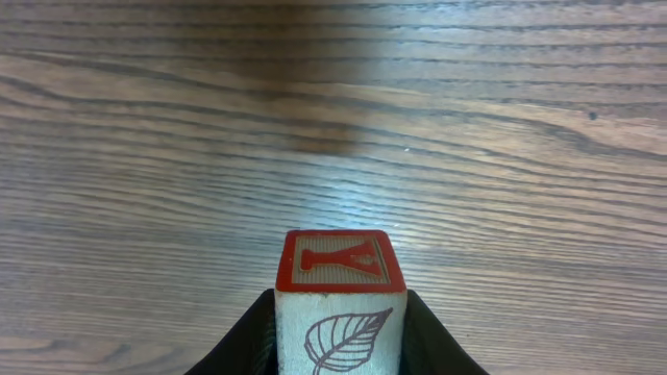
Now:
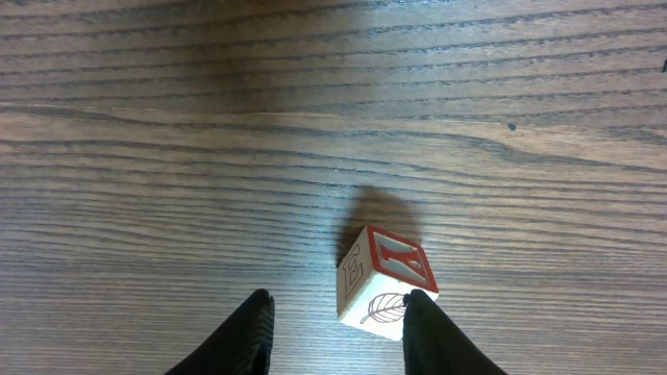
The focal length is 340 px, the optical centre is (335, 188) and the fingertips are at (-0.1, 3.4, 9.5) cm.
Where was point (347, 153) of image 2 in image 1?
[421, 133]
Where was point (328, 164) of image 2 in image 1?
[401, 142]
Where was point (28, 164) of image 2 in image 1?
[85, 123]
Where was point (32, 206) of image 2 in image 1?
[84, 169]
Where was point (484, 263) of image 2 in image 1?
[535, 252]
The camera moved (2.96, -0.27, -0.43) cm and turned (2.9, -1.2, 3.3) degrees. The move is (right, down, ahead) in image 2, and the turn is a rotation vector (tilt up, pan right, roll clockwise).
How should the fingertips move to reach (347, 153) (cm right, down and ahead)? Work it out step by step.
Match in image 1: (421, 133)
Lens distortion: small
With the camera's turn undone = (421, 133) rotated by (-2.9, 1.2, -3.3) degrees = (425, 145)
Parallax in x = 425 - 347 = 78 px
Pixels from centre = 425 - 335 = 90 px
Depth = (focal length × move right - pixels from centre × move ahead) / parallax = (340 × 2.96 - 90 × (-0.43)) / 78 = (1006.4 - (-38.7)) / 78 = 1045.1 / 78 = 13.4 cm
Right of the camera = (x - centre x) × depth / focal length = (347 - 335) × 13.4 / 340 = 0.5 cm
Down from the camera = (y - centre y) × depth / focal length = (153 - 188) × 13.4 / 340 = -1.4 cm
From the fingertips = (right, down, depth) - fingertips = (0.5, -1.4, 13.4) - (-0.1, 3.4, 9.5) = (0.6, -4.8, 3.9) cm
Between the fingers? no
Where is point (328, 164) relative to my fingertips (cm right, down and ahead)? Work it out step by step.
Match in image 1: (401, 142)
Lens distortion: small
With the camera's turn undone = (401, 142) rotated by (-2.9, 1.2, -3.3) degrees = (406, 155)
Parallax in x = 406 - 328 = 78 px
Pixels from centre = 406 - 335 = 71 px
Depth = (focal length × move right - pixels from centre × move ahead) / parallax = (340 × 2.96 - 71 × (-0.43)) / 78 = (1006.4 - (-30.53)) / 78 = 1036.93 / 78 = 13.3 cm
Right of the camera = (x - centre x) × depth / focal length = (328 - 335) × 13.3 / 340 = -0.3 cm
Down from the camera = (y - centre y) × depth / focal length = (164 - 188) × 13.3 / 340 = -0.9 cm
From the fingertips = (right, down, depth) - fingertips = (-0.3, -0.9, 13.3) - (-0.1, 3.4, 9.5) = (-0.2, -4.3, 3.8) cm
Between the fingers? no
